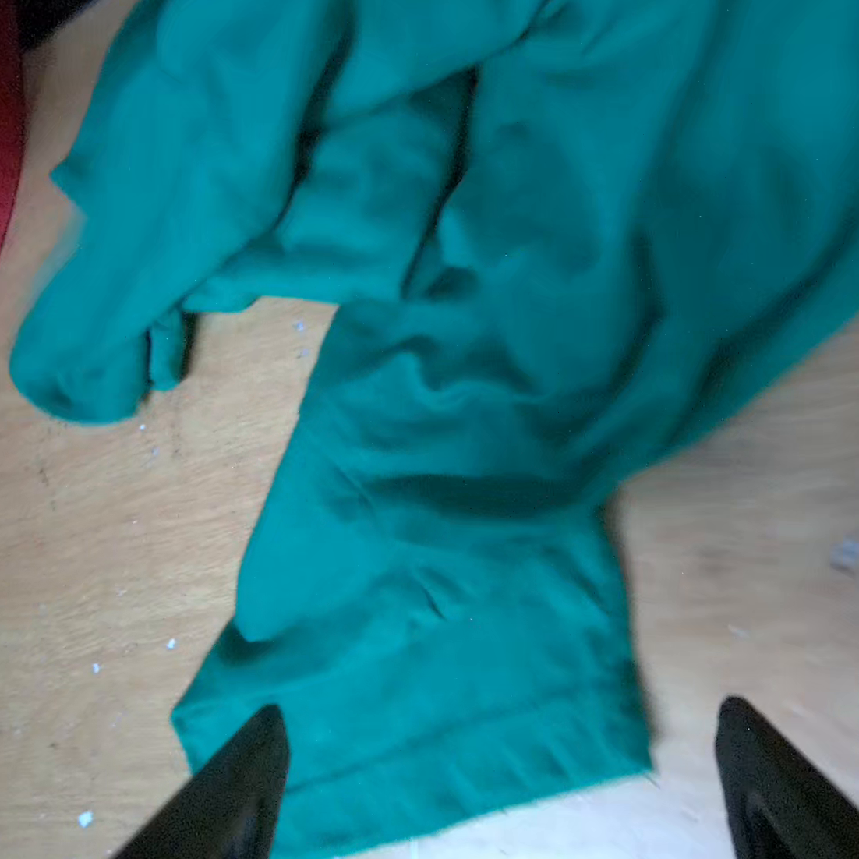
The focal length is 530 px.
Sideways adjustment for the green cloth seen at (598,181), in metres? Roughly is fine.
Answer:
0.04 metres to the right
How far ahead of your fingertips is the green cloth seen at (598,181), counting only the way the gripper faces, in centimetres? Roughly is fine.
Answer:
11 centimetres
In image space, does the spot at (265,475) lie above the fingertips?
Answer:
yes
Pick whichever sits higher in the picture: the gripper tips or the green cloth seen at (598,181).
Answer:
the green cloth seen at (598,181)
